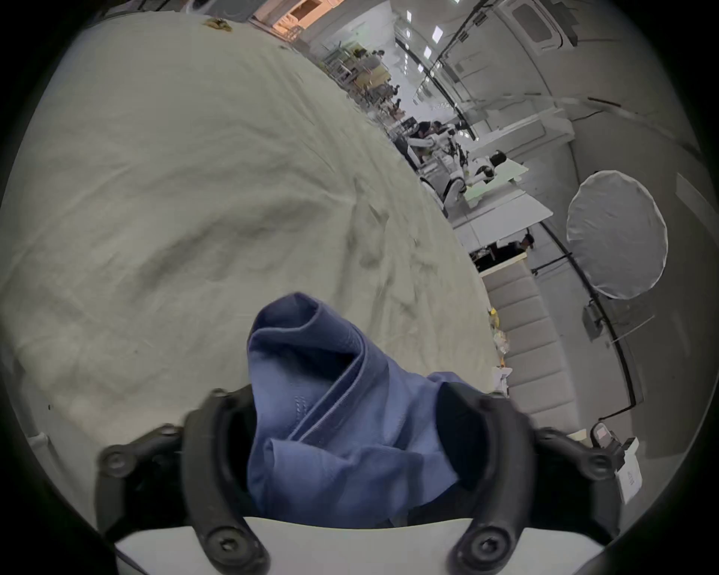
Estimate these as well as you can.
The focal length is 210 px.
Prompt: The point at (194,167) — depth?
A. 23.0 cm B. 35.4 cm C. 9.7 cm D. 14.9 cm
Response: C

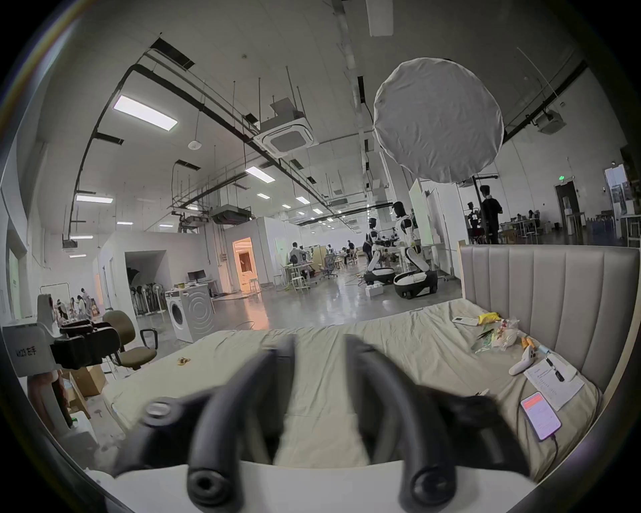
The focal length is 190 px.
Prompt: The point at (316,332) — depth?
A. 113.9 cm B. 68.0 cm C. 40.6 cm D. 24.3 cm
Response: A

